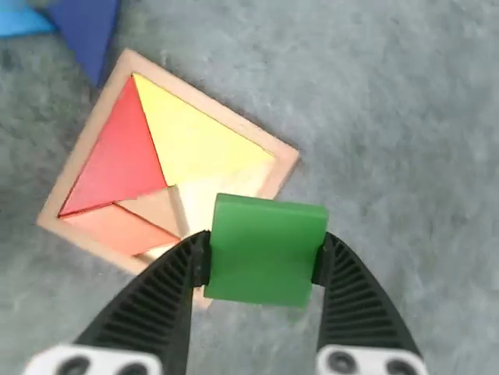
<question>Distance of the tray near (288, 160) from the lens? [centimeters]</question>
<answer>22.9 cm.</answer>
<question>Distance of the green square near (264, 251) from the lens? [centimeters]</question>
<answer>12.9 cm.</answer>
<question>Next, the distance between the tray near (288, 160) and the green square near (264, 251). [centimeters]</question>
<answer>11.0 cm.</answer>
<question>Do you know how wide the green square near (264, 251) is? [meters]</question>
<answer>0.039 m.</answer>
